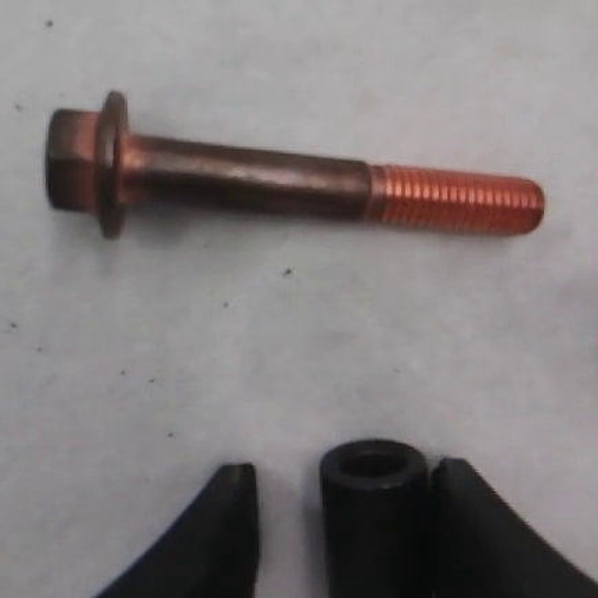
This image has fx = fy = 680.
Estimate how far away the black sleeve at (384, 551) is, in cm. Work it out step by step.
Real size ≈ 1.8 cm
Endpoints: (326, 553), (430, 550)
Size in the image = √((430 − 326)² + (553 − 550)²) = 104 px
Depth = focal length × real size ÷ size in the image = 680 × 1.8 ÷ 104 = 11.8 cm
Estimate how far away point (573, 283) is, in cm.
12.3
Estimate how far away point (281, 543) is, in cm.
12.7
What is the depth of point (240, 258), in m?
0.114
